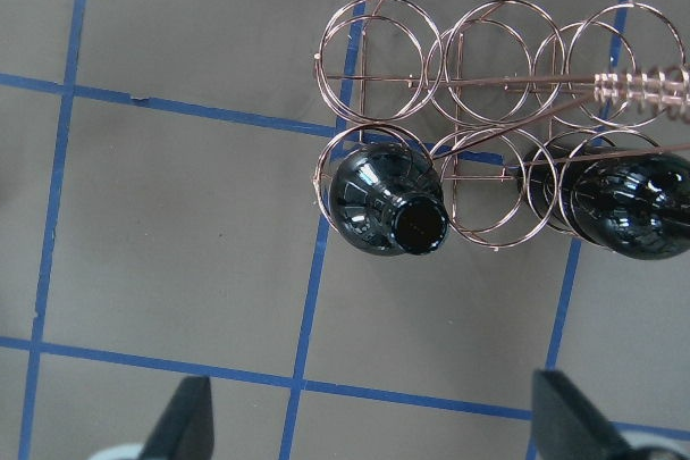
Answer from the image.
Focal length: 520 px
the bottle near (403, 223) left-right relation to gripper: Right.
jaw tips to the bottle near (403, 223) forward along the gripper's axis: 3 inches.
